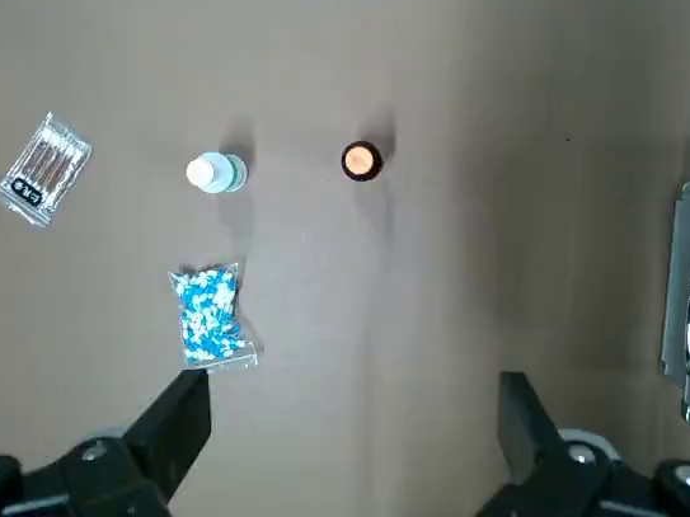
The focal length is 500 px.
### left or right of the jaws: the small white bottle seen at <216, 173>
Left.

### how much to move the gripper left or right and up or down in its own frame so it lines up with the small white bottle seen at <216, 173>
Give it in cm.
Left 17.9 centimetres, up 5.2 centimetres.

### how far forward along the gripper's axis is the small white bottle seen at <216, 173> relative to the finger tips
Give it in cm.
38.6 centimetres.

